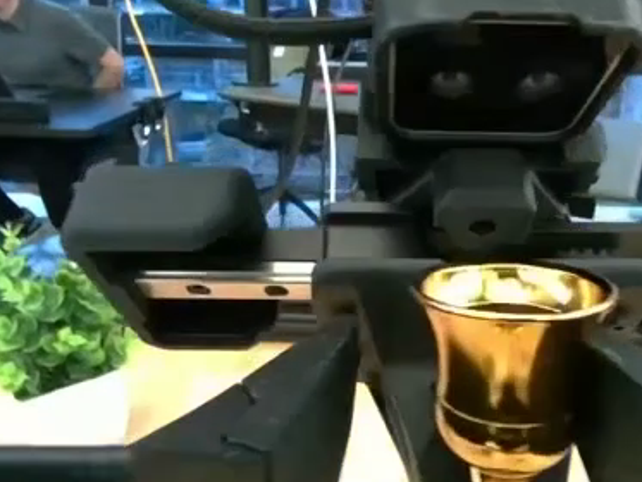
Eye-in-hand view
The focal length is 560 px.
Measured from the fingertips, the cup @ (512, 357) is 0.8 in away.
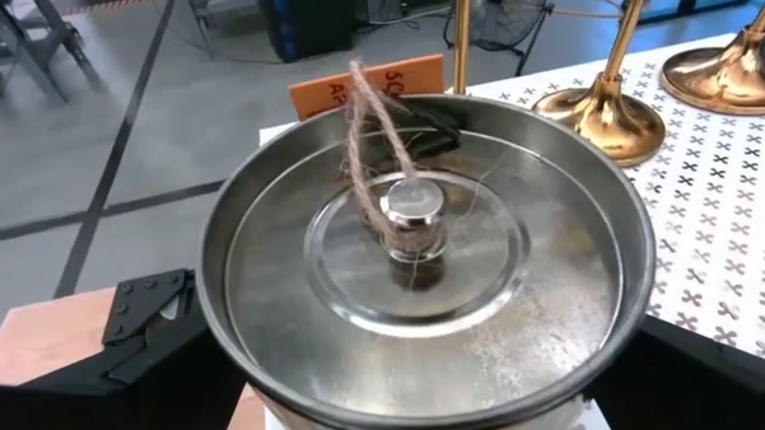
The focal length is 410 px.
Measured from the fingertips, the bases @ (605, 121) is 6.3 in away.
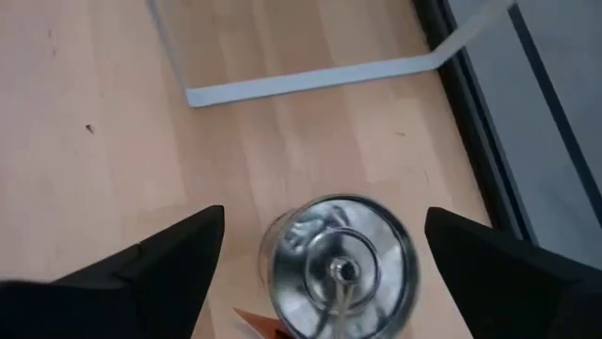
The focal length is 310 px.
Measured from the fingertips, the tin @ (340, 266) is 1.7 in away.
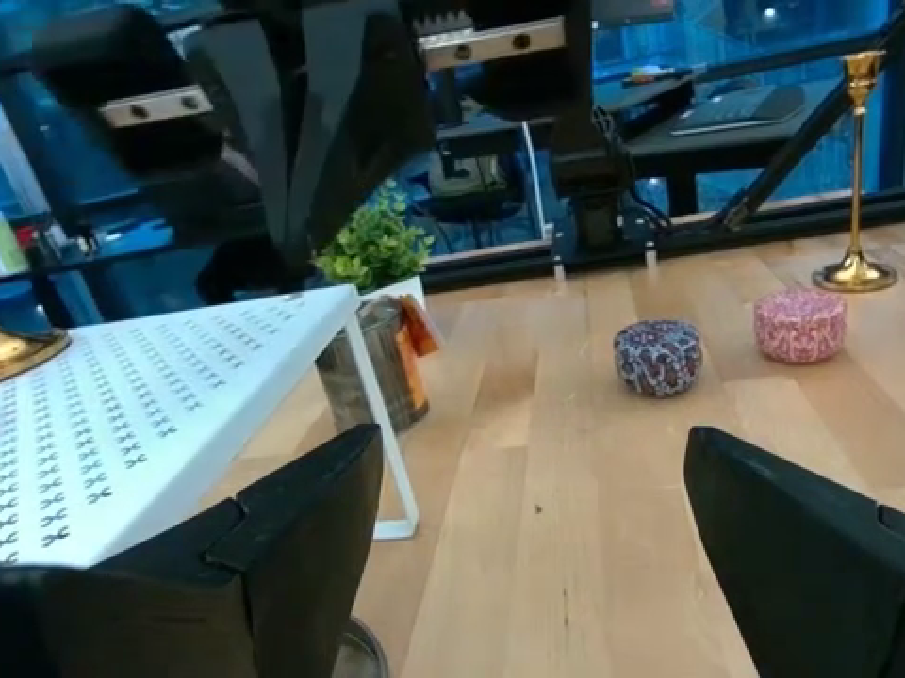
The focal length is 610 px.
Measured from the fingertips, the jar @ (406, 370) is 14.7 in away.
